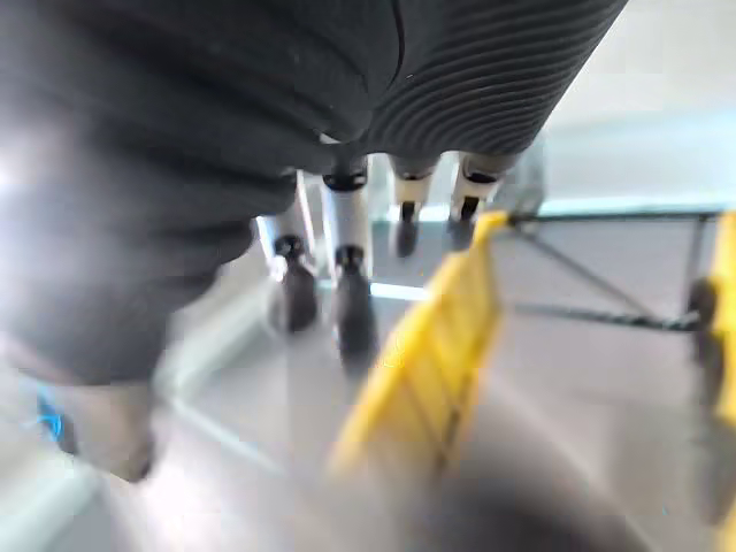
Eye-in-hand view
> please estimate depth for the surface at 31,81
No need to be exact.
Looks like 0.04 metres.
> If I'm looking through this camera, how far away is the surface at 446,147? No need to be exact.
Close to 0.09 metres.
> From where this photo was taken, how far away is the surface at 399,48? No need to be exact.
Close to 0.06 metres.
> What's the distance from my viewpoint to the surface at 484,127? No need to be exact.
Approximately 0.08 metres.
